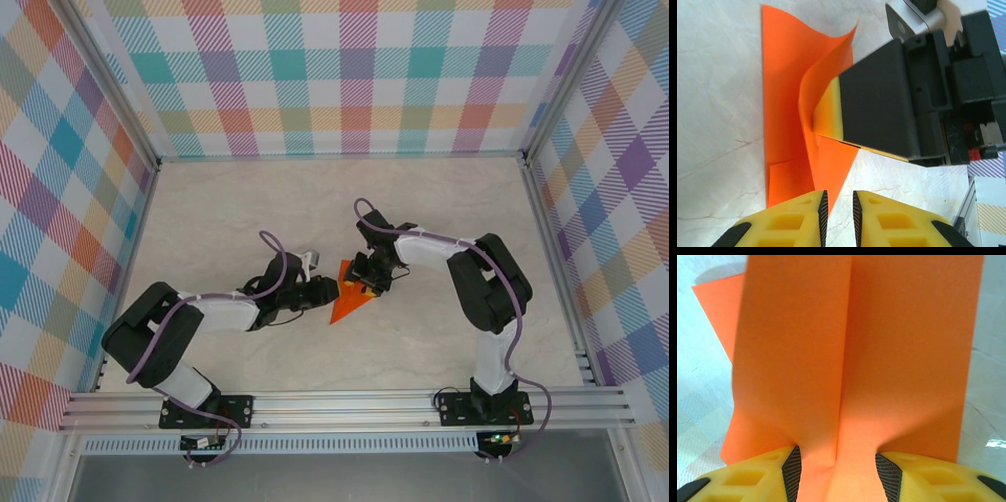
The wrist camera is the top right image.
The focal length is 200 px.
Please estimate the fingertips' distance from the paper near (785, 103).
2.9 inches

